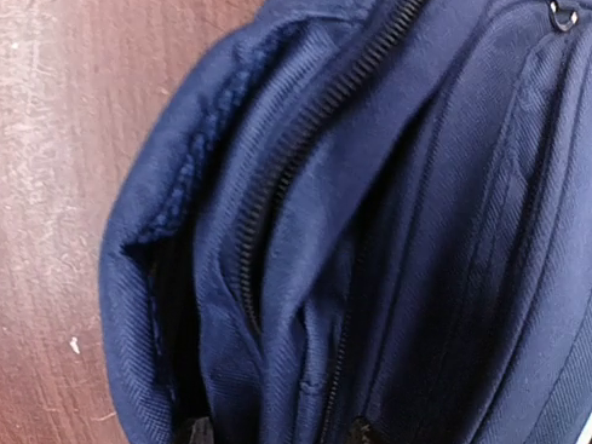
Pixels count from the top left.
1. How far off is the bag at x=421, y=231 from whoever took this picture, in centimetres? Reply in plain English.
Looking through the camera, the bag at x=421, y=231 is about 9.7 cm away.
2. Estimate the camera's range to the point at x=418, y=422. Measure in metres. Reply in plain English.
The z-distance from the camera to the point at x=418, y=422 is 0.100 m.
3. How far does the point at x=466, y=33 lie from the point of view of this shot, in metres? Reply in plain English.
From where the picture was taken, the point at x=466, y=33 is about 0.090 m away.
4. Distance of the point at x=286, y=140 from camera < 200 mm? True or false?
true
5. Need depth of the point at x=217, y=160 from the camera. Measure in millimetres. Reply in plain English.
The camera sees the point at x=217, y=160 at a depth of 89 mm.
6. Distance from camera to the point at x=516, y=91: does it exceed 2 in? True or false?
true
